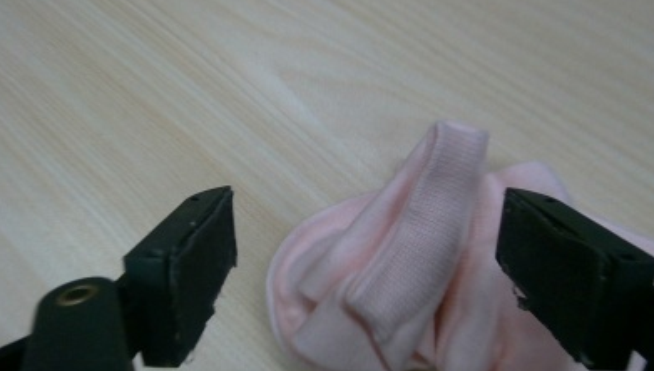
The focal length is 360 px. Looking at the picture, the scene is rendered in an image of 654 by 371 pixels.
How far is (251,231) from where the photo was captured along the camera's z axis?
0.494ft

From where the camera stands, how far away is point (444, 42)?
0.577ft

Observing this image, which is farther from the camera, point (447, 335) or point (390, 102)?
point (390, 102)

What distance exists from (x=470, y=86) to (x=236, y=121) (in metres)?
0.110

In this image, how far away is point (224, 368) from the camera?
0.441ft

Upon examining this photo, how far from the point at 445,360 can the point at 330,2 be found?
0.171 meters

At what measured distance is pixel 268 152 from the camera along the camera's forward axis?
16.2 cm

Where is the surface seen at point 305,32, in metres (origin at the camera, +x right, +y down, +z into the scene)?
(-0.011, -0.076, 0.181)

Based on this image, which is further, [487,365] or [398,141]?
[398,141]

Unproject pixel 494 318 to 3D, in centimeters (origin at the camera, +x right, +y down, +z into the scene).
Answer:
(5.8, 4.6, 12.4)

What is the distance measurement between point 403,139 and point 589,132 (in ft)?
0.271

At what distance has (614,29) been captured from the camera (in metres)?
0.174

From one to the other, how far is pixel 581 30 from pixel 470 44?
0.182ft

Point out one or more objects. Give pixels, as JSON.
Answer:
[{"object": "pink sock", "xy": [415, 278]}]

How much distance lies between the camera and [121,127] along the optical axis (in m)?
0.169

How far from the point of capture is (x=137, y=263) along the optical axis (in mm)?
63

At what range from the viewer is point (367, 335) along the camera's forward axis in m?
0.119
